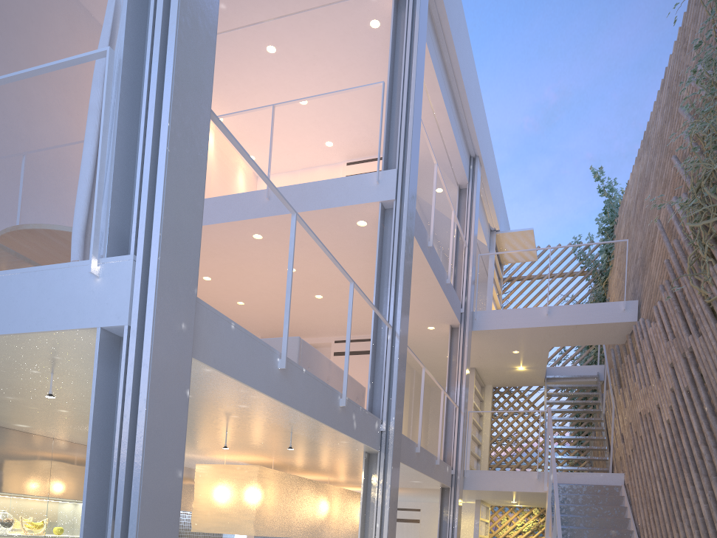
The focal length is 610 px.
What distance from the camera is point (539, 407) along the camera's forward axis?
261 inches

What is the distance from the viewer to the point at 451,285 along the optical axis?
15.9ft

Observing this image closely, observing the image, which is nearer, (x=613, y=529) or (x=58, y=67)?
(x=58, y=67)

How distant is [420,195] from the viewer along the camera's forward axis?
584 cm

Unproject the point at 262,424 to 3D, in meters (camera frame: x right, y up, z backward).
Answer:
(-0.40, -0.61, -2.51)

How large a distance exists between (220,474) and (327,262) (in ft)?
5.13

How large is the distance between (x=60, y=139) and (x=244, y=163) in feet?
5.93

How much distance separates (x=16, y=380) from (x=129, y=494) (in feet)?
3.20

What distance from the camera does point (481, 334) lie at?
532 cm

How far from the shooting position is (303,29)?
14.3ft

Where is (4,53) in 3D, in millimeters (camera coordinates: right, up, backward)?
(-1775, 998, -3681)

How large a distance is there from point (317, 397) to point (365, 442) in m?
0.59

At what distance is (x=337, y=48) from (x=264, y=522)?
2.91 metres

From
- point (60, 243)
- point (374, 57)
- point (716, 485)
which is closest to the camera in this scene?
point (60, 243)

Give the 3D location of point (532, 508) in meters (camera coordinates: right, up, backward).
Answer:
(1.90, -2.45, -6.18)

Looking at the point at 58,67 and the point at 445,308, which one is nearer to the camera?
the point at 58,67

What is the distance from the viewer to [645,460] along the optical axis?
12.4 ft

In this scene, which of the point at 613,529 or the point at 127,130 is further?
the point at 613,529

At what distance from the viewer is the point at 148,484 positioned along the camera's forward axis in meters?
1.29

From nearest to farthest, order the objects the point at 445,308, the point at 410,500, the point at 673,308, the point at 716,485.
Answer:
the point at 716,485, the point at 673,308, the point at 445,308, the point at 410,500

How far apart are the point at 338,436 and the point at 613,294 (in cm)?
450

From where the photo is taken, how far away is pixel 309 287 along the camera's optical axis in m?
4.67

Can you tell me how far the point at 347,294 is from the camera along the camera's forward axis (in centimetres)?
474
